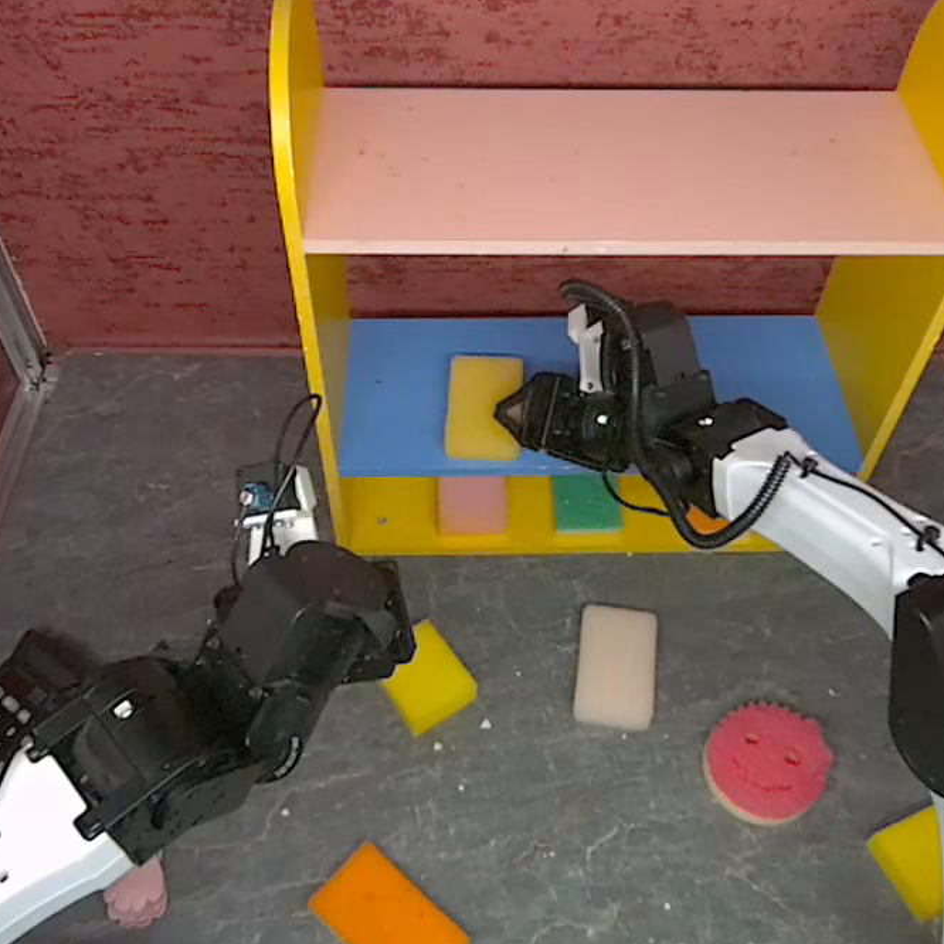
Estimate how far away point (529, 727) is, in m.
0.938
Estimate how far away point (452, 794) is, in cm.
89.6
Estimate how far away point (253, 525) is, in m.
0.608
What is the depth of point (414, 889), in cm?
83.1
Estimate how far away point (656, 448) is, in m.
0.738
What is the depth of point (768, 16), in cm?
94.1
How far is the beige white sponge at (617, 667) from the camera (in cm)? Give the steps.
Opposite edges: (617, 605), (617, 729)
Real size ≈ 12.0 cm
Size in pixels = 729 - 605 = 124 px
Focal length ≈ 1030 px
Depth = focal length × real size / size in pixels = 1030 × 12.0 / 124 = 99.7 cm
